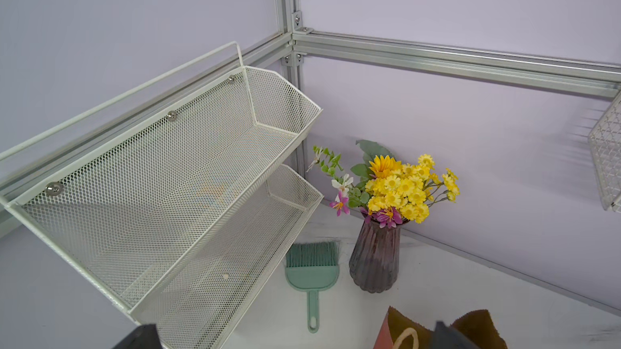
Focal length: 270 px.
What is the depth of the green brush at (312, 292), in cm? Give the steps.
True span ≈ 18.7 cm
Edges: (311, 243), (314, 332)
Span in pixels = √((314 − 311)² + (332 − 243)²) = 89 px
Distance = focal length × true span / span in pixels = 270 × 18.7 / 89 = 56.7 cm
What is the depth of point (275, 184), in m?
0.572
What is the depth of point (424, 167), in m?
0.383
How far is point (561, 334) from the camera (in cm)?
49.5
